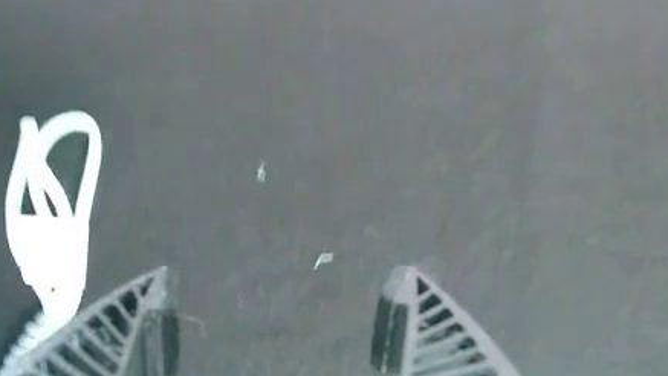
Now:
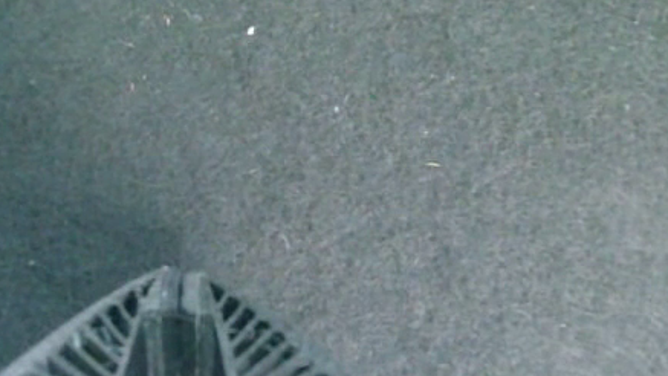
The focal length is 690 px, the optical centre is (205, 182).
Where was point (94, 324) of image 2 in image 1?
on the gripper
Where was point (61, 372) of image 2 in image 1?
on the gripper
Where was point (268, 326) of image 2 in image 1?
on the gripper
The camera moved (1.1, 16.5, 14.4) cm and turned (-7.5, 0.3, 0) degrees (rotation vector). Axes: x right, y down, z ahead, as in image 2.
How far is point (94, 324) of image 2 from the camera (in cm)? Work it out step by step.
In image 1: it moves with the camera, so can't triangulate
Depth: about 11.7 cm
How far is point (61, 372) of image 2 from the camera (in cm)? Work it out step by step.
In image 1: it moves with the camera, so can't triangulate
Depth: about 10.4 cm
